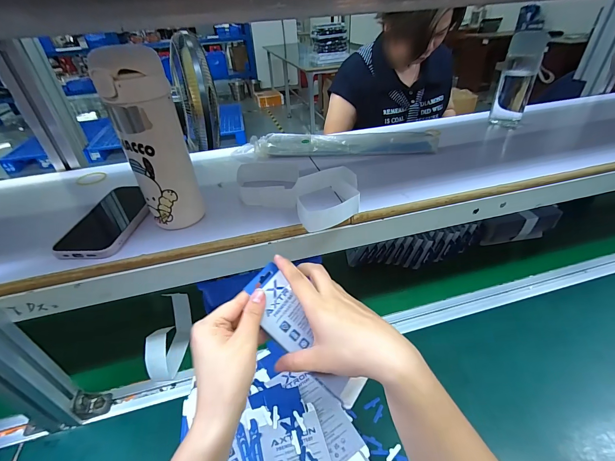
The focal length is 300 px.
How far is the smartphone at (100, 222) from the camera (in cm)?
38.9
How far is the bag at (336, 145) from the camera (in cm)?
57.1
